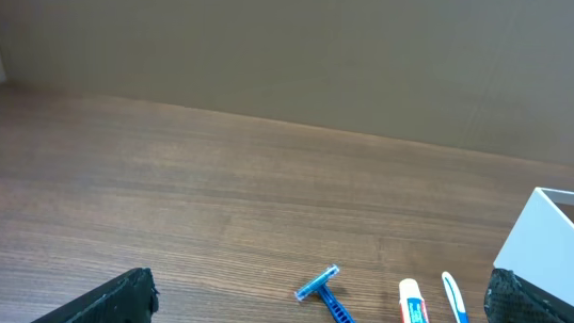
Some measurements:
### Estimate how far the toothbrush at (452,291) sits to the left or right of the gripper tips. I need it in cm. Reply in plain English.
Measured sideways from the fingers, the position of the toothbrush at (452,291) is 12.0 cm right.

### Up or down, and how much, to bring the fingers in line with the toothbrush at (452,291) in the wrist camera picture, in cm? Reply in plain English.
In the end effector frame, the vertical misalignment between the approach axis and the toothbrush at (452,291) is 17.2 cm down.

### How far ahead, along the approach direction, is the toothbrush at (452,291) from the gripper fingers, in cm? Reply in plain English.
The approach-axis offset between the TCP and the toothbrush at (452,291) is 16.2 cm.

